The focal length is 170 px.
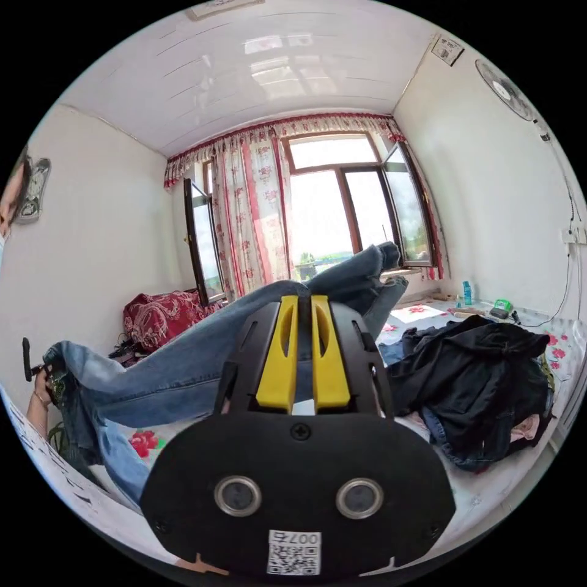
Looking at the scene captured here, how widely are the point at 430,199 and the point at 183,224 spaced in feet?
9.694

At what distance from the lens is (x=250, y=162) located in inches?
63.52

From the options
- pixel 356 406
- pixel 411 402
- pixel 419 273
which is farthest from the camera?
pixel 419 273

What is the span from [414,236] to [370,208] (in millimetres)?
664

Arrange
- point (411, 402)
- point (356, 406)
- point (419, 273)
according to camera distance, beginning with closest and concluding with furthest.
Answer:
point (356, 406) → point (411, 402) → point (419, 273)

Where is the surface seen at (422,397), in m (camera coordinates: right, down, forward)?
(0.453, 0.344, 0.458)

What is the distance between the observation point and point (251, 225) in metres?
1.742

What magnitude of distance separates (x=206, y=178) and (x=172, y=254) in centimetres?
106.6

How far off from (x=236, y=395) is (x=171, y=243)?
7.847 ft

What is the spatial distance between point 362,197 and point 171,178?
248.8cm

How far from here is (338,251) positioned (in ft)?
6.435

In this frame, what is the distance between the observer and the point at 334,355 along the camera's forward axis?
0.075 meters

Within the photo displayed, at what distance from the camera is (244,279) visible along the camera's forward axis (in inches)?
72.57

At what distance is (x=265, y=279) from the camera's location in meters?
1.850

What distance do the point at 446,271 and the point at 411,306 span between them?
63.3cm

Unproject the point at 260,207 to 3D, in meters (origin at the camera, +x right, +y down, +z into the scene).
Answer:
(-0.371, -1.010, 1.717)

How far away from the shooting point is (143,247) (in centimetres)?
134.3

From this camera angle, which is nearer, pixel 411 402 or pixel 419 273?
pixel 411 402

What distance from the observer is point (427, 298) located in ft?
6.047

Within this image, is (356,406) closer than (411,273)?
Yes

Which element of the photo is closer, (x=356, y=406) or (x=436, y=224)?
(x=356, y=406)

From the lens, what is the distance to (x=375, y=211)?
1924 mm

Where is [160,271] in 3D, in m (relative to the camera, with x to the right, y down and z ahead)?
(-1.501, -0.316, 1.580)
